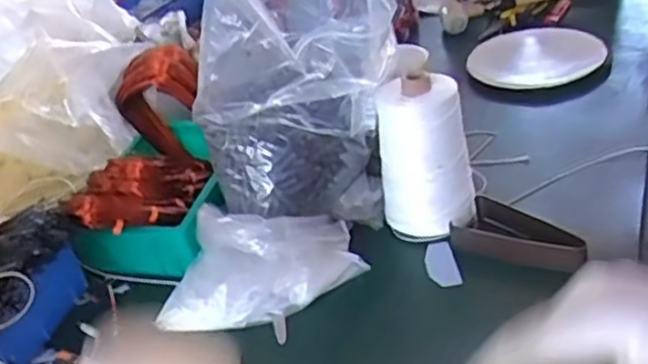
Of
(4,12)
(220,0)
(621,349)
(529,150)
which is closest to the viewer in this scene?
(621,349)

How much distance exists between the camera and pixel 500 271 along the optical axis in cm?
71.5

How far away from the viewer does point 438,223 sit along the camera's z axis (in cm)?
75.3

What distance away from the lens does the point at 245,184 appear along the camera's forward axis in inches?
28.48

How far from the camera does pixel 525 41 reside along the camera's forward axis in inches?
44.41

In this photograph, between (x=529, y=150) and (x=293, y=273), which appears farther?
(x=529, y=150)

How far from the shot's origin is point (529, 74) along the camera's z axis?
1023 mm

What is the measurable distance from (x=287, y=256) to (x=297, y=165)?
9.6 centimetres

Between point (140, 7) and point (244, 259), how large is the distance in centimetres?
117.7

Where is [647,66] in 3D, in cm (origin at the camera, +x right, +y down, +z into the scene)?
(47.6, -17.0, 102.5)

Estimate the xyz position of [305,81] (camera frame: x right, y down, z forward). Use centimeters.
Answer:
(-1.8, -9.7, 66.4)

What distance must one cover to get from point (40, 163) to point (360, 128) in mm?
422

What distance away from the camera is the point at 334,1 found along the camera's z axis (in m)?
0.934

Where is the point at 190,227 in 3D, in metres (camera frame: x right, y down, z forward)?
(-0.145, 0.049, 0.741)

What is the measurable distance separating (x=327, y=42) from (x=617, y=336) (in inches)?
16.50

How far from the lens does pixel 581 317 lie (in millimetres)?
273

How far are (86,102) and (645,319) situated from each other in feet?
2.592

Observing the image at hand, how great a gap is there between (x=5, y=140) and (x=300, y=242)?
41.4 centimetres

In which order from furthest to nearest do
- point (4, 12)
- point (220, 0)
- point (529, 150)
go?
1. point (4, 12)
2. point (529, 150)
3. point (220, 0)

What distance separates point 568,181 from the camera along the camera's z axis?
2.695 feet

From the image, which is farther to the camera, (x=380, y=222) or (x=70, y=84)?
(x=70, y=84)

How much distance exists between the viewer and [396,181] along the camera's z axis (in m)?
0.737

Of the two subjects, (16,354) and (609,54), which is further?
(609,54)
